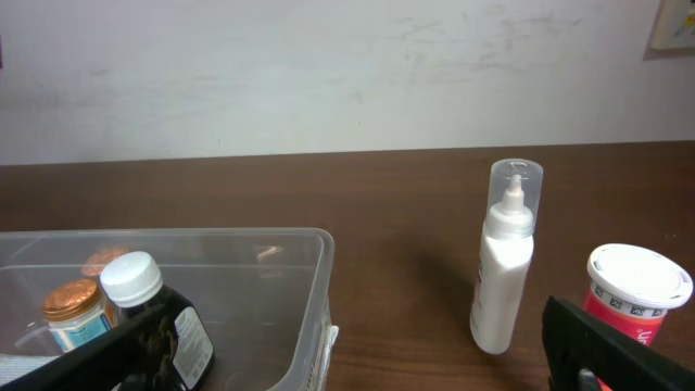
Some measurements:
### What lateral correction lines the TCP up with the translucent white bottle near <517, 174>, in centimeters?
10.6cm to the right.

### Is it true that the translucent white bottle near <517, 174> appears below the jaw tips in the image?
No.

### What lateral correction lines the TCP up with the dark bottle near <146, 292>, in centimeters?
12.8cm to the left.

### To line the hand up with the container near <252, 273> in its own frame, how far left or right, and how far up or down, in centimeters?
8.3cm to the left, 12.2cm down.

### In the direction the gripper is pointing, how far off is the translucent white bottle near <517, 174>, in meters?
About 0.131m.

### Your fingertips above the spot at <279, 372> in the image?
Yes.

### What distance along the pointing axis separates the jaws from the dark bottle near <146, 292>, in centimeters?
About 10.6cm.

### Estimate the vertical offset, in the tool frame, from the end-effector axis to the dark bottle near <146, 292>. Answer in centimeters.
8.0cm down.

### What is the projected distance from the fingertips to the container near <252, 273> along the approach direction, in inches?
About 7.2in.

